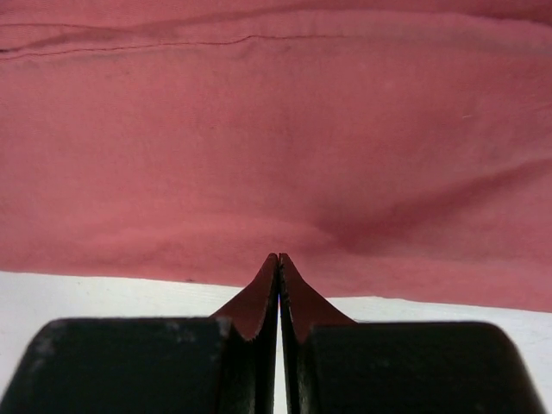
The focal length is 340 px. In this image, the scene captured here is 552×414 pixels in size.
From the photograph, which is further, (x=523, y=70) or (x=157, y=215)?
(x=157, y=215)

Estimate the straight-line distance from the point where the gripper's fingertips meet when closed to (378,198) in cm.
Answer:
5.1

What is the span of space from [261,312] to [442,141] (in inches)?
3.94

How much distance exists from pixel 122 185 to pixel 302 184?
10.0 centimetres

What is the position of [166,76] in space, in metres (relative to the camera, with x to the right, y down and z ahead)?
(-0.050, -0.058, 0.145)

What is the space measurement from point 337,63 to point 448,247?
98mm

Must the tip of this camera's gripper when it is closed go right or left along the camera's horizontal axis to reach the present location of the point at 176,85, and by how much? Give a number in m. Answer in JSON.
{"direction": "left", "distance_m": 0.045}

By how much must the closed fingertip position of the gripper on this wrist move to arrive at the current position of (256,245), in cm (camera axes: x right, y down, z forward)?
(-1.3, 0.0, 3.6)

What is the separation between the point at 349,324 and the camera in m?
0.04

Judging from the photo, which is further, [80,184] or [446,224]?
[80,184]

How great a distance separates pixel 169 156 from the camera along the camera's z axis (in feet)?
0.55

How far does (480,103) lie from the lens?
0.396ft

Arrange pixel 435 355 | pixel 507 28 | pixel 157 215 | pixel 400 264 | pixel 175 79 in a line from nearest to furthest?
pixel 435 355 → pixel 507 28 → pixel 175 79 → pixel 400 264 → pixel 157 215

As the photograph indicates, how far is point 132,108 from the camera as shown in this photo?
0.516 ft

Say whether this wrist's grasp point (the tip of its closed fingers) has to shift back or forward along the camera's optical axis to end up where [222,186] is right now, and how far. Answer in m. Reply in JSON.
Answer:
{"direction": "forward", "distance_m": 0.020}

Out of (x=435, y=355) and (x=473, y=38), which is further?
(x=473, y=38)

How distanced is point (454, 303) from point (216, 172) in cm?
13.9

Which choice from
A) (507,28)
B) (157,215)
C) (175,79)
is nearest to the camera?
(507,28)

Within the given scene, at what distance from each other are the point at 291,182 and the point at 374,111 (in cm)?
4.8

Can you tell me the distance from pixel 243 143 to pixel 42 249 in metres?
0.17

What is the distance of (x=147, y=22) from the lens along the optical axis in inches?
5.13

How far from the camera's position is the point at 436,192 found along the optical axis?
0.478 feet

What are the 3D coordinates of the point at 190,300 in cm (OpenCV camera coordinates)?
(-6.1, 5.8, 22.2)

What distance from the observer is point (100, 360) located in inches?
1.25

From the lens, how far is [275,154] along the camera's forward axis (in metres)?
0.15

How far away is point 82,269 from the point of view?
232mm

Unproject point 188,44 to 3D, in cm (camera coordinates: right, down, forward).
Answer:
(-3.7, -6.6, 13.2)
